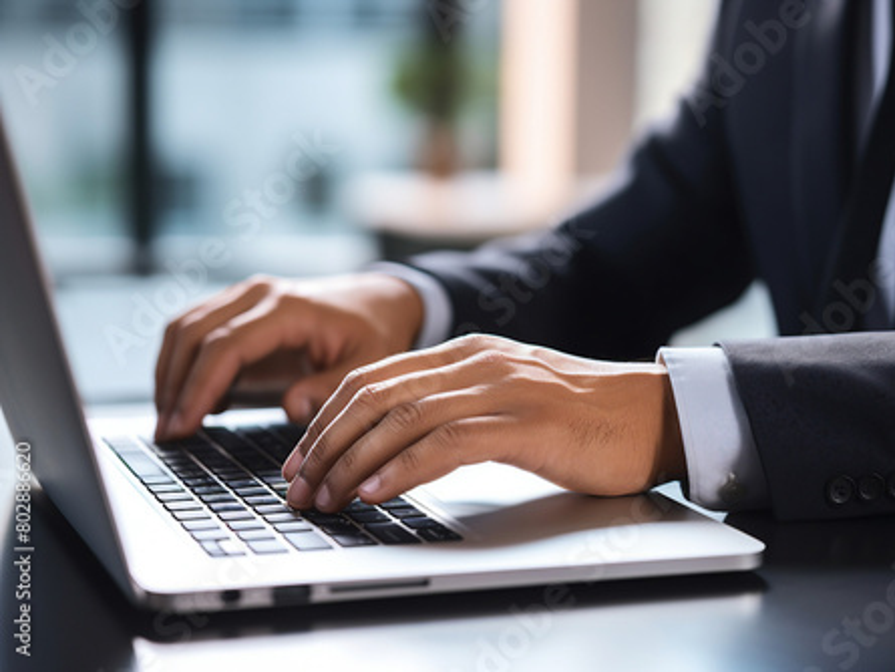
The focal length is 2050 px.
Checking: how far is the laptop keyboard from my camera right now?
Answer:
849 millimeters
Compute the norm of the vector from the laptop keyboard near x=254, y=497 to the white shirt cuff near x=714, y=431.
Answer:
198 millimeters
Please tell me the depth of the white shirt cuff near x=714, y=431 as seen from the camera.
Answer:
879 millimeters
